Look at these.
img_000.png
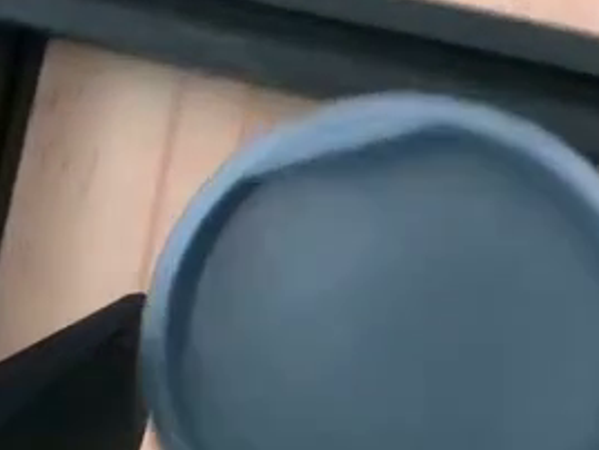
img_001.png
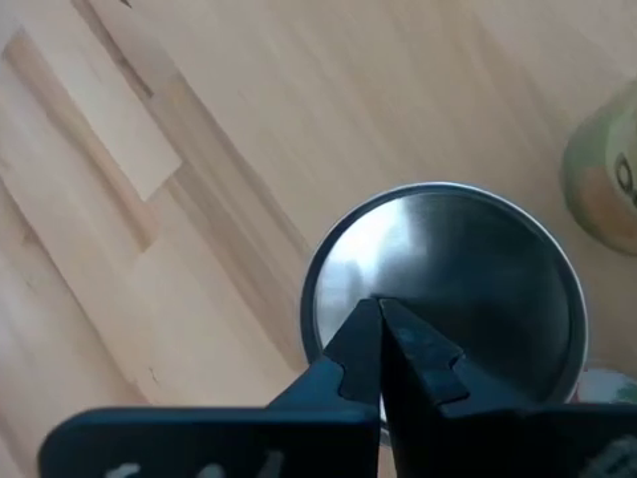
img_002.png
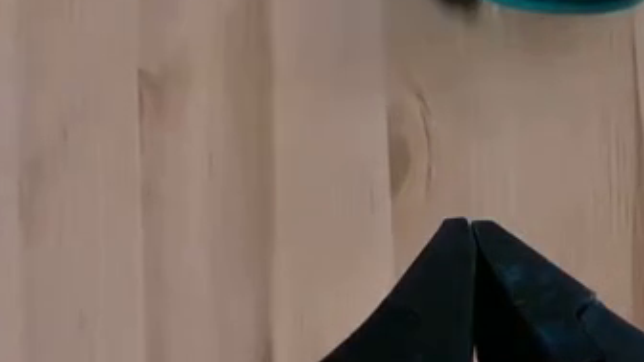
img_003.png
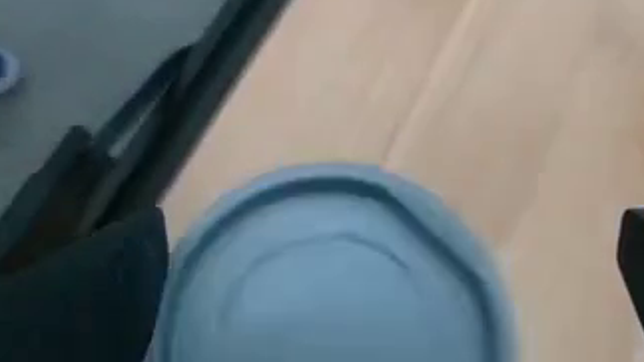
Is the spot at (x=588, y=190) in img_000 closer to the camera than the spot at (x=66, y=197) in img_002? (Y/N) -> Y
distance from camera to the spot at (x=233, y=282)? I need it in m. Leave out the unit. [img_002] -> 0.244
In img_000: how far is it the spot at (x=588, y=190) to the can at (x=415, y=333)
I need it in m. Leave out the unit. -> 0.030
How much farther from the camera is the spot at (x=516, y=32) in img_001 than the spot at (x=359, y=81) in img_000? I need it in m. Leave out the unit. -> 0.040
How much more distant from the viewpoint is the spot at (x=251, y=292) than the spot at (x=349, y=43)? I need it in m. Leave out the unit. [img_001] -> 0.074
